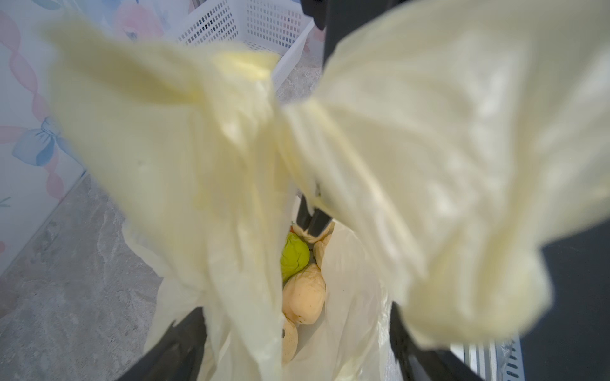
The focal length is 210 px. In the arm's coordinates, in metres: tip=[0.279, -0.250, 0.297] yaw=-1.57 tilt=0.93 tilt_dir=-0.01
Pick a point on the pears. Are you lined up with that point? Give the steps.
Pears: pixel (304, 298)
Going straight down, the gripper lands at: (298, 309)
Gap right in the image ≈ 0.008 m
Gap up in the image ≈ 0.011 m
Image right, in the arm's axes = (cos(yaw), sin(yaw)) = (cos(-1.57), sin(-1.57)) = (0.001, -1.000)
Image up, in the arm's axes = (-sin(yaw), cos(yaw)) = (1.000, 0.001)
Move = gap right * image right + gap up * image up = 0.008 * (0.001, -1.000) + 0.011 * (1.000, 0.001) = (0.011, -0.008) m
New position = tip + move = (0.279, -0.250) + (0.011, -0.008) = (0.290, -0.258) m
Length of the move = sqrt(0.011^2 + (-0.008)^2) = 0.014 m
Lined up (within 0.02 m)? 0.014 < 0.02, so yes
